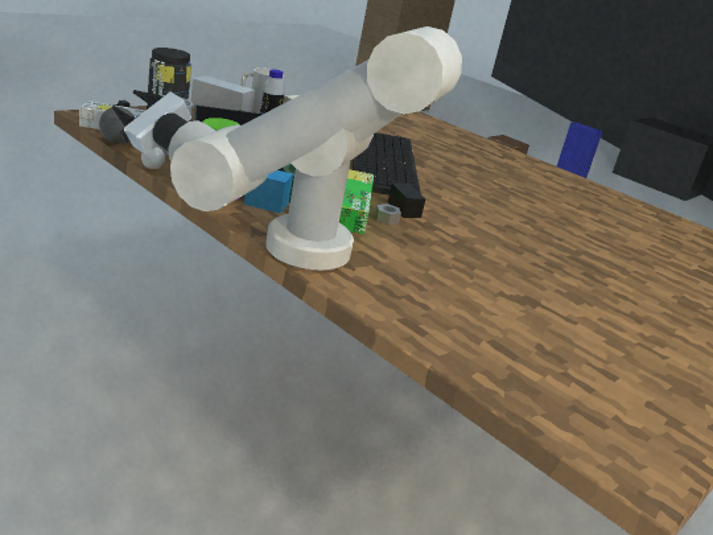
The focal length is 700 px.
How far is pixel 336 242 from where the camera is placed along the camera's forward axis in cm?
99.2

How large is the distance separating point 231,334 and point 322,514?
649 mm

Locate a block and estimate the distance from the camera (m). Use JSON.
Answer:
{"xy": [407, 200], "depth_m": 1.200}

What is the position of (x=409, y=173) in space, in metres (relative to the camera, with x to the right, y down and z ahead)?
(0.106, -0.186, 1.380)

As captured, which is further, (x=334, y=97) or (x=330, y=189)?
(x=330, y=189)

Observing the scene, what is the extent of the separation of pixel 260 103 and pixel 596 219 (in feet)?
2.56

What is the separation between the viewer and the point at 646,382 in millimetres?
883

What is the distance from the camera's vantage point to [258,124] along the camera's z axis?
2.944ft

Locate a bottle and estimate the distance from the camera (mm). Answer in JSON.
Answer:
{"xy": [272, 91], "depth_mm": 1518}

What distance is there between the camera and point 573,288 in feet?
3.57

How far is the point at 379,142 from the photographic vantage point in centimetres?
153.6

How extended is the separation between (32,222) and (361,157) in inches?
54.69

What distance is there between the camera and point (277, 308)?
210.1 centimetres

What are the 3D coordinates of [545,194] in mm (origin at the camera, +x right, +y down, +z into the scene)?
(398, -153, 1475)

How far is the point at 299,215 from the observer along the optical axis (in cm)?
97.1

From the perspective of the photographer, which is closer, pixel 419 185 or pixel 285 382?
pixel 419 185

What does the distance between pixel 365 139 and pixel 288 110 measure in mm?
110

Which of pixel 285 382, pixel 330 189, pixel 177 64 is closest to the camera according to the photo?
pixel 330 189

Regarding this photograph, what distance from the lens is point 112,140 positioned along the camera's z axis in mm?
1255

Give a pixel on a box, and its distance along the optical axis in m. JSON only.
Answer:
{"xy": [357, 201], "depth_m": 1.133}
